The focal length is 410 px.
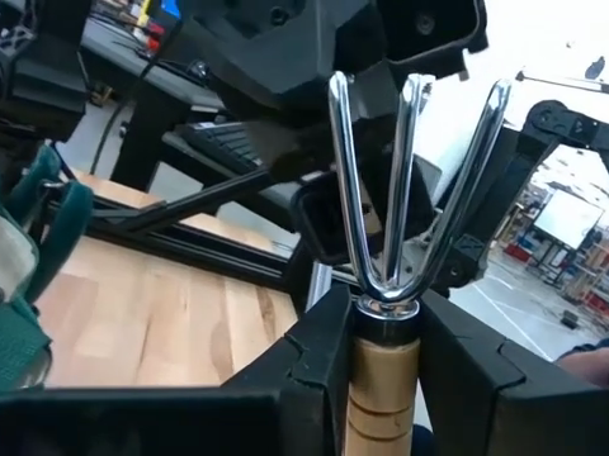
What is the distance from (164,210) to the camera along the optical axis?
462mm

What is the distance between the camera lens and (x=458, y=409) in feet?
0.228

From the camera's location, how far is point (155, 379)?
1.107 ft

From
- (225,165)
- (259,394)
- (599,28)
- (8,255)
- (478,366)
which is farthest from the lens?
(599,28)

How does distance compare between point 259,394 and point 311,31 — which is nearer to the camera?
point 259,394

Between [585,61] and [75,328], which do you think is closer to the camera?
[75,328]

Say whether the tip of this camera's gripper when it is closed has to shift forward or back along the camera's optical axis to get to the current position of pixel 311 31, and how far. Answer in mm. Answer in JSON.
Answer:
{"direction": "forward", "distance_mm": 34}

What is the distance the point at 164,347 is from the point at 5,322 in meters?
0.243

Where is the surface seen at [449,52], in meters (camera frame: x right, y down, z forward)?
(0.065, -0.079, 0.179)

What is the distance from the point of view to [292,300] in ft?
1.733

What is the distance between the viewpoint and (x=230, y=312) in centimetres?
45.7

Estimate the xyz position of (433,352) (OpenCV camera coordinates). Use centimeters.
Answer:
(2.6, 2.6, 8.2)

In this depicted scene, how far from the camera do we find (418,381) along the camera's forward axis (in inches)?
3.74

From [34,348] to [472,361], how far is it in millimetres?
139

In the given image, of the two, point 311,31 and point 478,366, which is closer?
point 478,366

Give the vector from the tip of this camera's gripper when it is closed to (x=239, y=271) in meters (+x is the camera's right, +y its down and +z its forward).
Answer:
(-0.100, 0.034, 0.407)

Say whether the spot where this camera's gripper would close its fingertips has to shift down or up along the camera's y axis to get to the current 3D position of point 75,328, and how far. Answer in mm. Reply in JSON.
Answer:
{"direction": "down", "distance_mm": 62}

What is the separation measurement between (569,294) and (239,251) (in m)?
4.193

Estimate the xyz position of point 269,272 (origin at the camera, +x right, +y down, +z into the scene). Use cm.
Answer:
(-4.3, 5.7, 52.6)

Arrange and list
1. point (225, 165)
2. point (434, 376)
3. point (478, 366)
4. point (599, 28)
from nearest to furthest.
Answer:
point (478, 366)
point (434, 376)
point (225, 165)
point (599, 28)

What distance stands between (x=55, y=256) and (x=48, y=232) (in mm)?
11

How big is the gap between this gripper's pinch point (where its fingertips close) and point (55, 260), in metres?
0.165

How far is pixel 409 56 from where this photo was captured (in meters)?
0.182

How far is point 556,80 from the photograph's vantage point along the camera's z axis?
3.716 metres

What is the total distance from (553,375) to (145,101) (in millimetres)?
838

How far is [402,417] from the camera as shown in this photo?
94mm

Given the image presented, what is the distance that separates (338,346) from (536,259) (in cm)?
455.4
